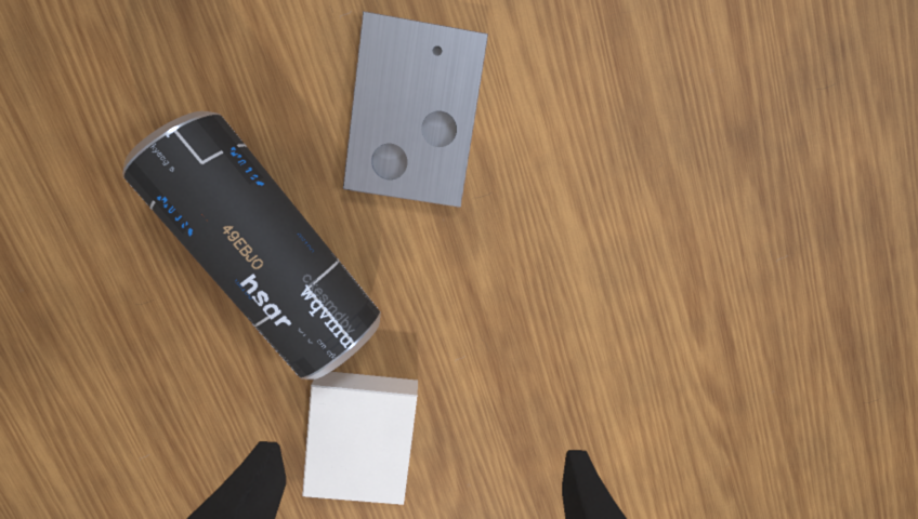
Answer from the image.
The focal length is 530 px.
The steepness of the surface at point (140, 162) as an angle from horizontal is 16 deg.
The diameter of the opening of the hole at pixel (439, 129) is 19 millimeters.
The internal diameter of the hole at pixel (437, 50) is 5 millimeters.
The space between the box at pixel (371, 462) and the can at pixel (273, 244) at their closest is 11 millimeters.
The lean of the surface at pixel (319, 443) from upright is 90 deg.
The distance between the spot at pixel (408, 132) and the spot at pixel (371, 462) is 185 millimeters.
